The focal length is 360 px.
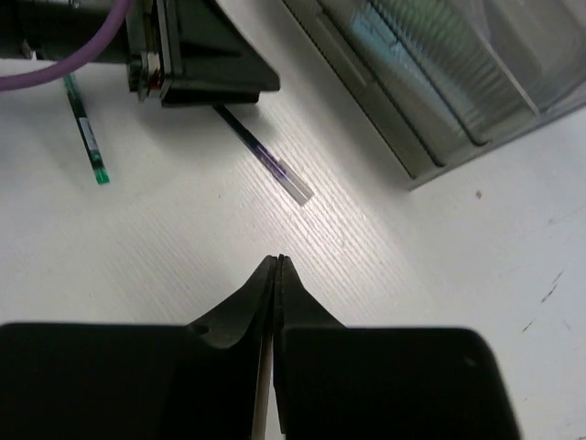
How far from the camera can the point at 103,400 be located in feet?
0.099

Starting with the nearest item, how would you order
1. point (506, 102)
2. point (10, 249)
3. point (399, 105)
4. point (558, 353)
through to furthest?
point (506, 102)
point (399, 105)
point (10, 249)
point (558, 353)

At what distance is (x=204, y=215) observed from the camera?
0.314 metres

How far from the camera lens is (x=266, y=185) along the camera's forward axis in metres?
0.320

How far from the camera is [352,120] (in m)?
0.331

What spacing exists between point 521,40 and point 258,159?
8.64 inches

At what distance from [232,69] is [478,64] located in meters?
0.152

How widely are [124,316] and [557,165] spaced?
421 millimetres

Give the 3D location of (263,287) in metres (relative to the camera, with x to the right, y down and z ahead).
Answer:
(-0.009, 0.018, 0.107)

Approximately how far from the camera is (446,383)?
3.1 centimetres

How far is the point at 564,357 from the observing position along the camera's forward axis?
0.322 m

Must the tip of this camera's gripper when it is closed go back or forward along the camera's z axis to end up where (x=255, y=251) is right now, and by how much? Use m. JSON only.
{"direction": "forward", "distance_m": 0.165}

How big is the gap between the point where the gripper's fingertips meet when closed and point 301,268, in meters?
0.167

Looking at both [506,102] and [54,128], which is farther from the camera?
[54,128]

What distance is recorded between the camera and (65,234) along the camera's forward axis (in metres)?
0.306

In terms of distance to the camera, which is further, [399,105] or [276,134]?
[276,134]

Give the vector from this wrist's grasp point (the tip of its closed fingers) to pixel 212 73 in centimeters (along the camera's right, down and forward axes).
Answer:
(-4.7, -11.7, 8.8)

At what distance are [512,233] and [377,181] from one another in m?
0.136

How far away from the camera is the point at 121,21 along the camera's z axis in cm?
20.5

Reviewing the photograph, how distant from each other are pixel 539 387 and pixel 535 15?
0.307 meters

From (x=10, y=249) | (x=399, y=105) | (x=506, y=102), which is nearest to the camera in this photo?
(x=506, y=102)

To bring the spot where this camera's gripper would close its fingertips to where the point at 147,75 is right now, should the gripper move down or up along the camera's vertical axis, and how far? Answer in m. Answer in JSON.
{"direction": "up", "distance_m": 0.111}

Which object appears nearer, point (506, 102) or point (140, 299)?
point (506, 102)

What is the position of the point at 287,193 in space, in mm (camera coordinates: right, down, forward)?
(-6, -28, 321)

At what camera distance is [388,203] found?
32.6 centimetres

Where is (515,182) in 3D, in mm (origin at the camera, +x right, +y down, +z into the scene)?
(211, -40, 336)

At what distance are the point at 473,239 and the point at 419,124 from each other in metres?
0.131
